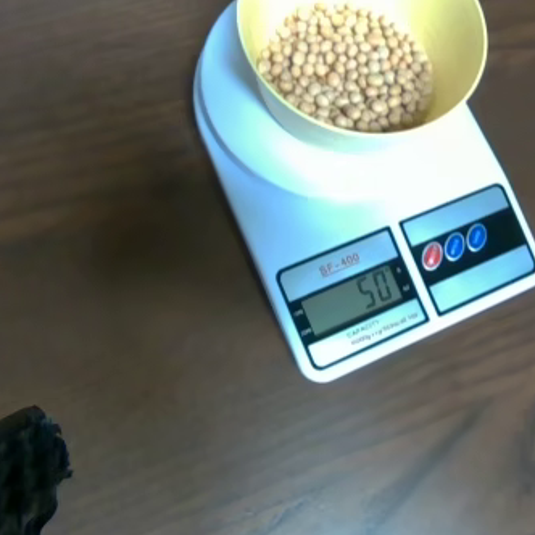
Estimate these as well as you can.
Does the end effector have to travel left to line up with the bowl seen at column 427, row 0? No.
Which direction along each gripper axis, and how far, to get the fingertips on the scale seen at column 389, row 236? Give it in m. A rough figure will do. You'd move 0.04 meters to the right, 0.04 meters down and 0.19 meters forward.
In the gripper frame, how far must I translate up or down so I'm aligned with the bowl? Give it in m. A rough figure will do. Offset is 0.07 meters up.
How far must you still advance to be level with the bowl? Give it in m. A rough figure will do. Roughly 0.24 meters ahead of the tips.
